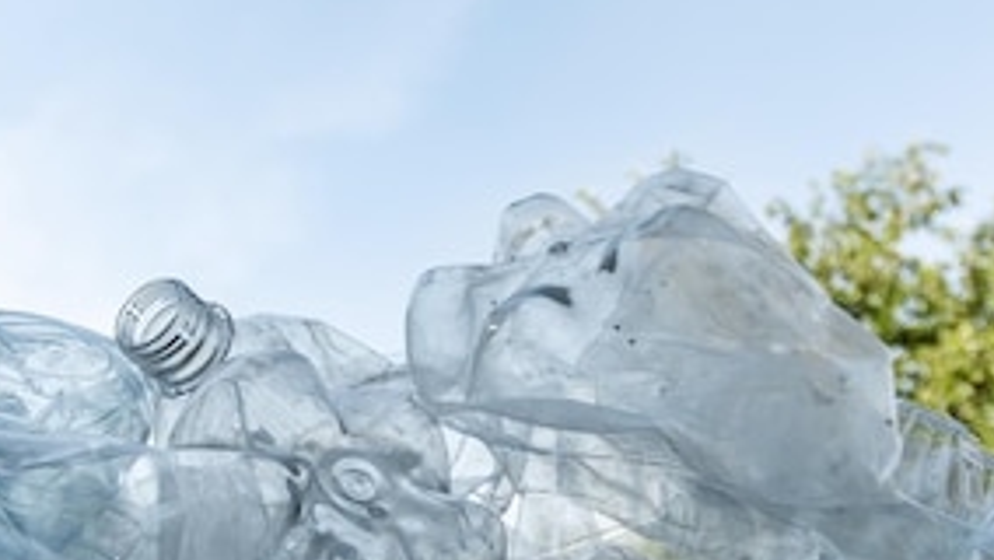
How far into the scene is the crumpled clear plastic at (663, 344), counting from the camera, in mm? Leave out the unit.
281
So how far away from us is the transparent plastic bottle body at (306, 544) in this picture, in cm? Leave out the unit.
29.0
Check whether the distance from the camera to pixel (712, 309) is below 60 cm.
Yep.
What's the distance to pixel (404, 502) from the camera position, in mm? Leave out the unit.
293
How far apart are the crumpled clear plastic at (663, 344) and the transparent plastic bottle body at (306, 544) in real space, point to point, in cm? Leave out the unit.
7.7
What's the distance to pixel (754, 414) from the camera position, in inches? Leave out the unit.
10.3
